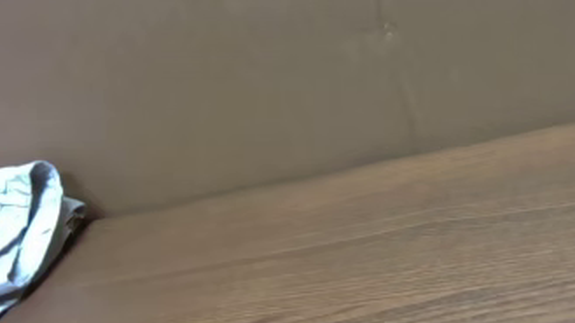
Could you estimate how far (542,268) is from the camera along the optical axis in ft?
1.253

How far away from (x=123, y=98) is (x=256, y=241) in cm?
26.0

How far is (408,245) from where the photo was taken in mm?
475

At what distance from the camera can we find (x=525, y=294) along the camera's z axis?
36.5 centimetres

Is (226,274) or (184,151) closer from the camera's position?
(226,274)

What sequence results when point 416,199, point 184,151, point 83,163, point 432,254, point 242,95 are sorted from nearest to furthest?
point 432,254 < point 416,199 < point 242,95 < point 184,151 < point 83,163

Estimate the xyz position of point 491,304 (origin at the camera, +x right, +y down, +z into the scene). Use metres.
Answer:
(0.140, 0.098, 0.369)

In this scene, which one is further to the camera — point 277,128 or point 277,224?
point 277,128

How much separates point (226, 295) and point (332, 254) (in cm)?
10.1

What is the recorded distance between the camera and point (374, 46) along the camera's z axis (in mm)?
603

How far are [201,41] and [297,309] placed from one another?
0.338m

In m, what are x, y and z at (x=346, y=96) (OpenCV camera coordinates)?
(0.069, -0.073, 0.639)

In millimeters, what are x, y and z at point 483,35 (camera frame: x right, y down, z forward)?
(202, -130, 565)

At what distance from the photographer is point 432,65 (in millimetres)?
594

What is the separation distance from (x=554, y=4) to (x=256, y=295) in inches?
15.71

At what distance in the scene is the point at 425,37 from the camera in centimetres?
58.2

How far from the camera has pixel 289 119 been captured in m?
0.672

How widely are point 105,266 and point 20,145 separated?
0.238 metres

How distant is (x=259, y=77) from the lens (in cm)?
65.7

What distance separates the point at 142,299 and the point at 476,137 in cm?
38.7

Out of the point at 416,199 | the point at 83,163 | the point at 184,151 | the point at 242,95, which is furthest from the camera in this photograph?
the point at 83,163

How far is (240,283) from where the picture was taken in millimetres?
523

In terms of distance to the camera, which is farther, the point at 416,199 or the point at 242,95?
the point at 242,95
